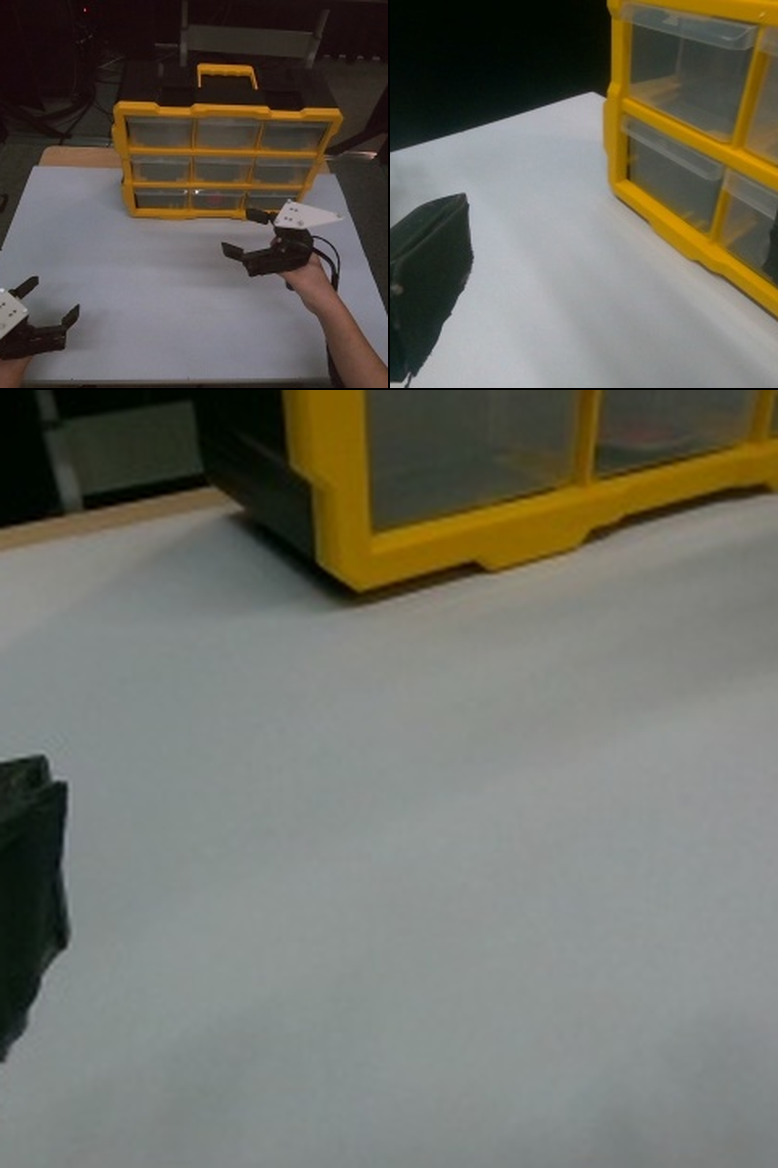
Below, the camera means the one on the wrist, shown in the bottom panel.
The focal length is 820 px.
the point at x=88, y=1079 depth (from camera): 0.167 metres
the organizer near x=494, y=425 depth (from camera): 0.339 metres
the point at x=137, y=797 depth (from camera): 0.241 metres
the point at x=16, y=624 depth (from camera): 0.335 metres
